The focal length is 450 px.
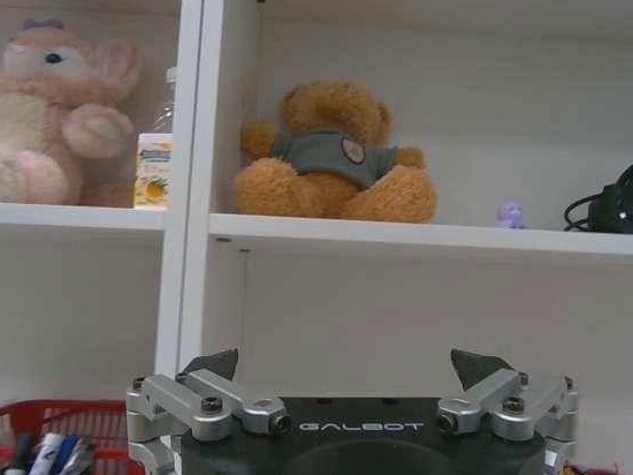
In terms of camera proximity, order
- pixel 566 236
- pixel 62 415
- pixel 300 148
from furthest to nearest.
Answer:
pixel 62 415 → pixel 300 148 → pixel 566 236

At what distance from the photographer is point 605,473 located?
0.504m

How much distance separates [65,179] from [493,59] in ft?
1.966

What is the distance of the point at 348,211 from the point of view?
19.40 inches

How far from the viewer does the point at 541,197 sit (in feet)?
2.147

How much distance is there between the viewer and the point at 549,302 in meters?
0.637

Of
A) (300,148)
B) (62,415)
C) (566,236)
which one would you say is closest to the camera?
(566,236)

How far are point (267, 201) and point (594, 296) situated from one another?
0.513 metres

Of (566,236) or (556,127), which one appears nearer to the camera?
(566,236)

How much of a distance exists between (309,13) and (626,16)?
436 mm

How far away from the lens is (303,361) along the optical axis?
62.8cm

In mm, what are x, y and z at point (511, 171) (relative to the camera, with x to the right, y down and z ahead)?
(286, -96, 658)

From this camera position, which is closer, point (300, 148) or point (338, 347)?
point (300, 148)

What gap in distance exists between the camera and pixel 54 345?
2.036 ft

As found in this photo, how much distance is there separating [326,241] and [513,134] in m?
0.404

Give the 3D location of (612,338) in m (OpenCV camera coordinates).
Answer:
(0.428, 0.145, 0.634)

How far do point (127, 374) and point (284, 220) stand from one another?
0.377 metres

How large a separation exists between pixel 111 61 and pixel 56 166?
172mm

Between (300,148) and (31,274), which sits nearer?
(300,148)

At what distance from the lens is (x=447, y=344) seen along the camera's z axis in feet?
2.065

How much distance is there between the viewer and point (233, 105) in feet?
1.627

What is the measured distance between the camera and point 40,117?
533 mm

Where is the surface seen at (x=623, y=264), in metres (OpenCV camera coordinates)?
(0.358, 0.032, 0.516)
